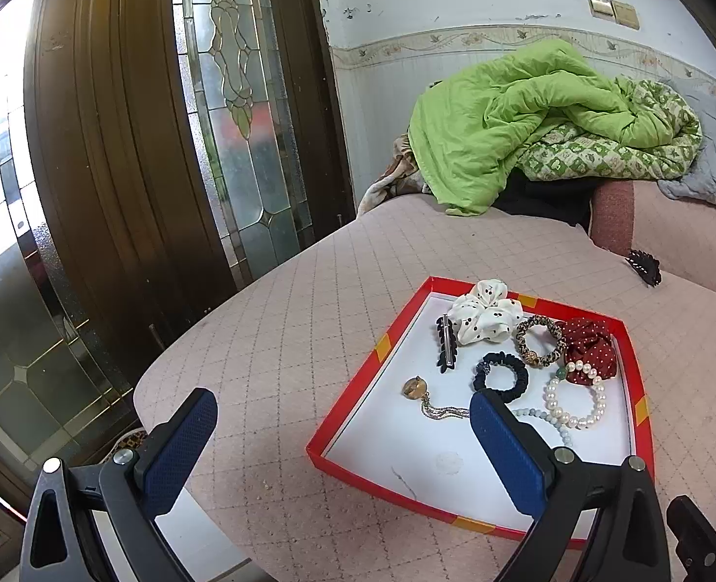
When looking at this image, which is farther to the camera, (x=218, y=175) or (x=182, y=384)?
(x=218, y=175)

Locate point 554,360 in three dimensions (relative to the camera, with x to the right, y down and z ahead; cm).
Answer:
(18.8, 6.3, 23.5)

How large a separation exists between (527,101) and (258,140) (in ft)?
2.440

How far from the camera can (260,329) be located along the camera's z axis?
363mm

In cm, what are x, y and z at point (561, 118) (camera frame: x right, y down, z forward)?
(51.3, -43.8, 53.2)

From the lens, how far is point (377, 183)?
2.570 ft

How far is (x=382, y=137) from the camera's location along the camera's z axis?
3.480 feet

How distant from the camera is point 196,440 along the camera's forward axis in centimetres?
8.2

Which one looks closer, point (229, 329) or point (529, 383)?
point (529, 383)

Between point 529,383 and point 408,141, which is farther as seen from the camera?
point 408,141

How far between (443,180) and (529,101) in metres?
0.311

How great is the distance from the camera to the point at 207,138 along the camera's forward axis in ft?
2.157

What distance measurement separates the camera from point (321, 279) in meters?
0.462

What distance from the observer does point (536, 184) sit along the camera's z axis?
59.2 cm

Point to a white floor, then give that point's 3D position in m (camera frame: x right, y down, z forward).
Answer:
(380, 437), at (0.019, 0.114, 0.215)

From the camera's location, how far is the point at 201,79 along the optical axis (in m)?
0.578

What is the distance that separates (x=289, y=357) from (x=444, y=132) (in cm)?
63.2

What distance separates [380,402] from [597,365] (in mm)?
216
